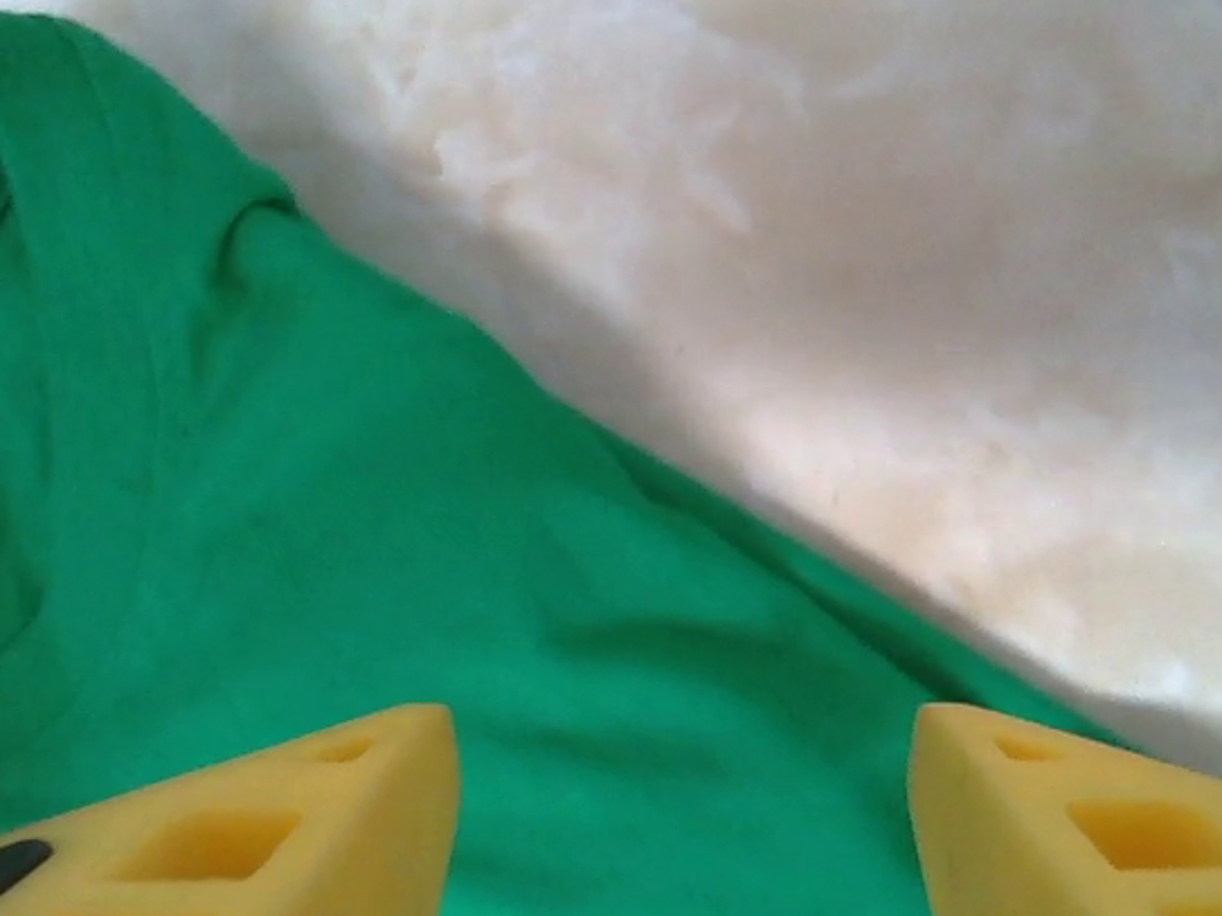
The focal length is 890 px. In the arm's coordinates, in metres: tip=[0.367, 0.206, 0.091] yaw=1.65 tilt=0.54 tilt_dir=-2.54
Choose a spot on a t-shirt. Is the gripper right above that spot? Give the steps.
T-shirt: pixel (286, 507)
Where the gripper would land: (789, 620)
Gap right in the image ~ -0.094 m
Gap up in the image ~ 0.018 m
Image right, in the arm's axes = (cos(yaw), sin(yaw)) = (cos(1.65), sin(1.65)) = (-0.079, 0.997)
Image up, in the arm's axes = (-sin(yaw), cos(yaw)) = (-0.997, -0.079)
Move = gap right * image right + gap up * image up = -0.094 * (-0.079, 0.997) + 0.018 * (-0.997, -0.079) = (-0.011, -0.095) m
Goal = tip + move = (0.367, 0.206) + (-0.011, -0.095) = (0.356, 0.111) m
Distance to move = sqrt((-0.011)**2 + (-0.095)**2) = 0.096 m
Lined up (within 0.02 m)? 0.096 >= 0.02, so no
